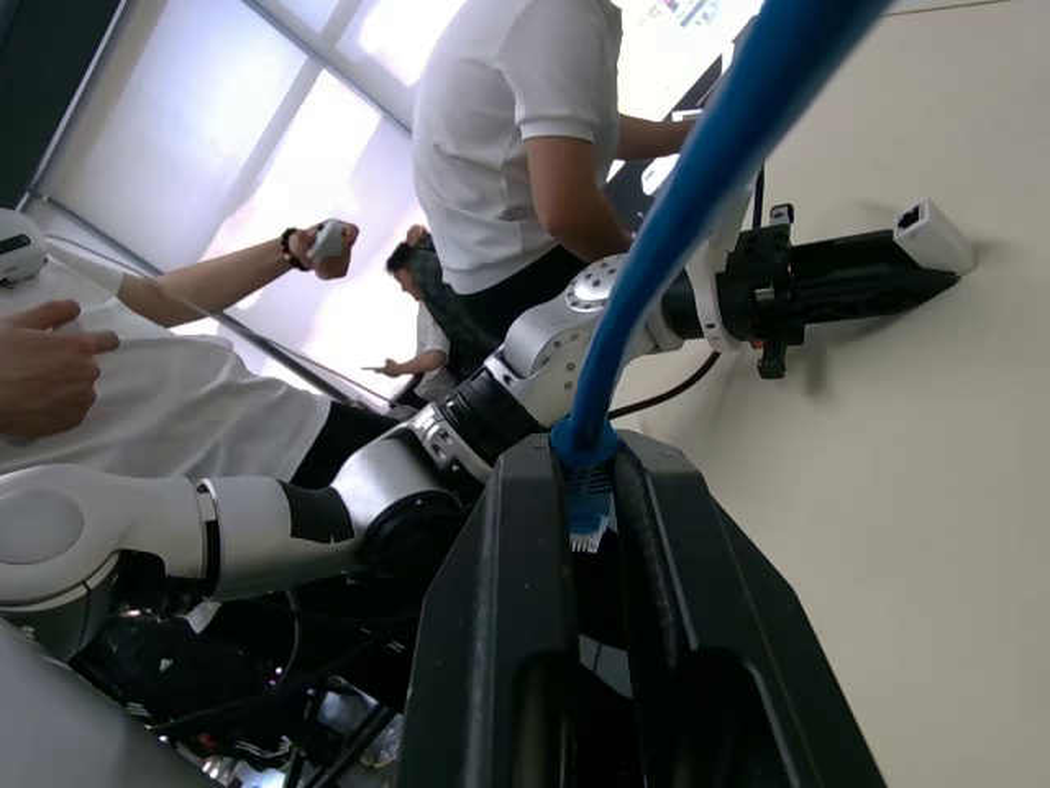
the coupler max extent = 41 millimeters
